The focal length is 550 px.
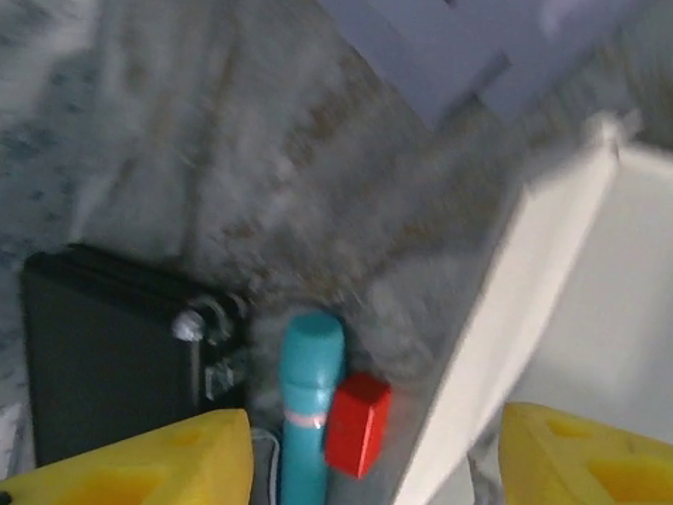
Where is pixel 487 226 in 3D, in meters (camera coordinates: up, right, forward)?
(0.015, 0.089, 0.318)

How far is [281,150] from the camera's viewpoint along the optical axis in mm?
384

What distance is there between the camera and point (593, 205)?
0.918ft

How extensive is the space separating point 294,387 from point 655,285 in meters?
0.225

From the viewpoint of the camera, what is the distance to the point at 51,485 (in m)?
0.071

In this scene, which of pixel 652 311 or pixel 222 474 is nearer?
pixel 222 474

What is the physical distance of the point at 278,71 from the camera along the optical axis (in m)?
0.370

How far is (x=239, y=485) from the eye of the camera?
92mm

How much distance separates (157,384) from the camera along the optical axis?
0.408 metres

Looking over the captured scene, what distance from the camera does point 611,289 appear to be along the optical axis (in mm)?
289

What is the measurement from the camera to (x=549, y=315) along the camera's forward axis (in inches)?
12.18

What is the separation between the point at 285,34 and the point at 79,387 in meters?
0.324

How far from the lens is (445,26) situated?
11.32 inches

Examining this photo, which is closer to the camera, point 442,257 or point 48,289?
point 442,257

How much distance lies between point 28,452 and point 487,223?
65.1cm

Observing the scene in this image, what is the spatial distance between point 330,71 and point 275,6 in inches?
2.36

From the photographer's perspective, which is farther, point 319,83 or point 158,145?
point 158,145

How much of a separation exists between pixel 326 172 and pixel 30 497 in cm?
31.3

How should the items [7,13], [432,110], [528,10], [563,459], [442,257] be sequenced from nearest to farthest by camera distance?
1. [563,459]
2. [528,10]
3. [432,110]
4. [442,257]
5. [7,13]

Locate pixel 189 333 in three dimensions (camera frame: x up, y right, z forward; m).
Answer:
(-0.055, -0.099, 0.383)

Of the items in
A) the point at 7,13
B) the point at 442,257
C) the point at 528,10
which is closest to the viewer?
the point at 528,10

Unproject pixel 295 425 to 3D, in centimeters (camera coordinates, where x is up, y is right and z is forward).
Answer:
(-11.8, -2.8, 38.3)

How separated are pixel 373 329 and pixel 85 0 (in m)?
0.351
